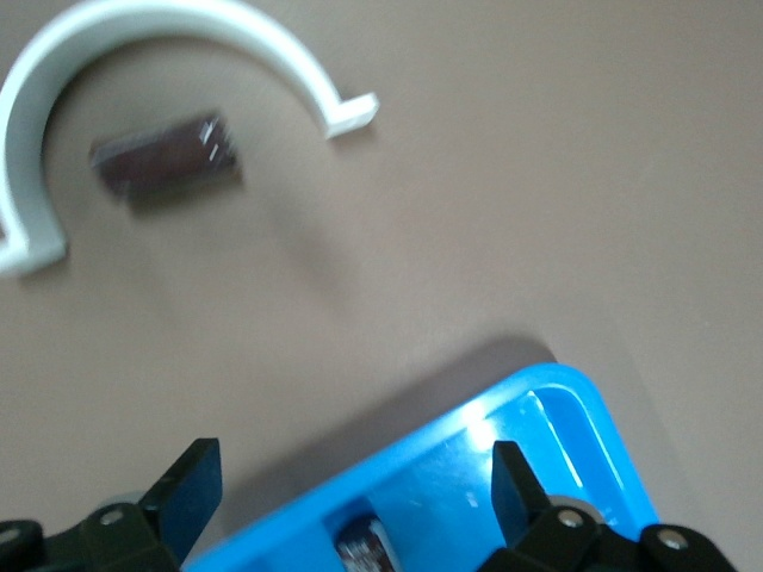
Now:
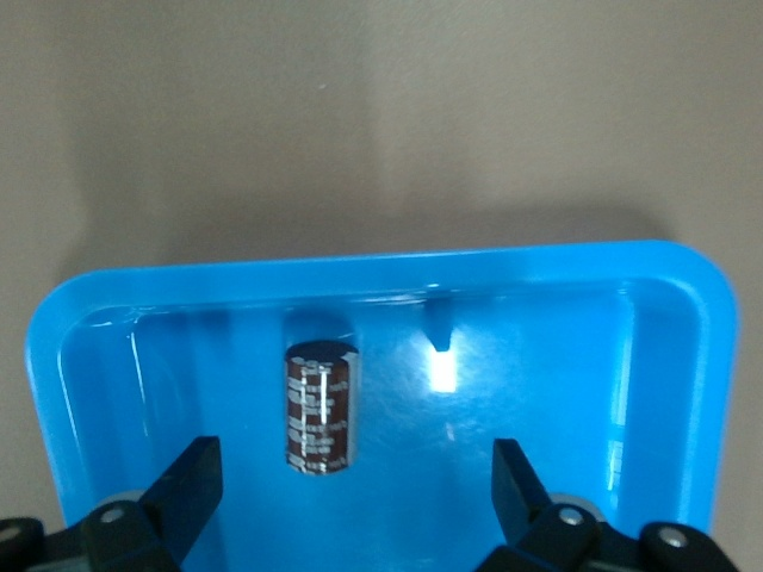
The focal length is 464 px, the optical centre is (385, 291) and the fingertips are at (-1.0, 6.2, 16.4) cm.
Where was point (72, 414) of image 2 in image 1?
out of view
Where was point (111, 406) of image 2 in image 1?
out of view
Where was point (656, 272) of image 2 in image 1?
[543, 383]
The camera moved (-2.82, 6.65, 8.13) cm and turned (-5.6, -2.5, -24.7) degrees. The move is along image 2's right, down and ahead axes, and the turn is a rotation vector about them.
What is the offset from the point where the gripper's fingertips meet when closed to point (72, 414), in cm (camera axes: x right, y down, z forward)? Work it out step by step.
In image 1: out of view, so can't triangulate
Depth ≈ 17.3 cm
Right of the camera ≈ -11.8 cm
Down from the camera ≈ 4.7 cm
From the fingertips = (right, down, depth) - fingertips = (-11.8, 4.7, 17.3) - (-1.0, 6.2, 16.4) = (-10.8, -1.5, 0.9) cm
Would closing now pinch that exact spot? no
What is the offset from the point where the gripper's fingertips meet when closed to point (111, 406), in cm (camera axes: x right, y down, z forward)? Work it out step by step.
In image 1: out of view, so can't triangulate
Depth ≈ 18.8 cm
Right of the camera ≈ -11.2 cm
Down from the camera ≈ 4.8 cm
From the fingertips = (right, down, depth) - fingertips = (-11.2, 4.8, 18.8) - (-1.0, 6.2, 16.4) = (-10.2, -1.4, 2.4) cm
Would closing now pinch that exact spot? no
